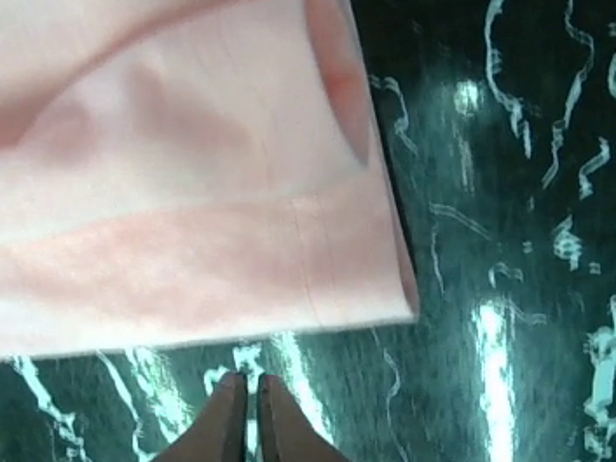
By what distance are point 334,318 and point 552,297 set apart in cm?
5.7

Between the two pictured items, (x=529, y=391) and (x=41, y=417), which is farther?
(x=41, y=417)

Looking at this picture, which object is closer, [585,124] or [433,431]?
[585,124]

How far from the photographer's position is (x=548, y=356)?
195mm

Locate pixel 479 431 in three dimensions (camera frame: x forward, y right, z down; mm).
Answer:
(220, 55, 65)

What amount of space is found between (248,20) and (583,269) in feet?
0.338

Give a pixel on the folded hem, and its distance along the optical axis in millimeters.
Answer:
[95, 152], 155 millimeters

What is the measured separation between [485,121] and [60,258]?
0.379 feet

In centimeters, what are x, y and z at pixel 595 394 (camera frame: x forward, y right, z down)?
(20.2, 8.4, 4.8)

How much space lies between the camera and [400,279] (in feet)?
0.564

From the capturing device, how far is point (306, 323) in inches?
7.17

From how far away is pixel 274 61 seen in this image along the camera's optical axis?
0.447 ft

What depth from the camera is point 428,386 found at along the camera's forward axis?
0.210m

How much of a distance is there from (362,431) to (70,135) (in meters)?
0.137

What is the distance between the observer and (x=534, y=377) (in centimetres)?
20.1

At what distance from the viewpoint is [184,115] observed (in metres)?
0.147

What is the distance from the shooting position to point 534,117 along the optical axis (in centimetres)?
15.4
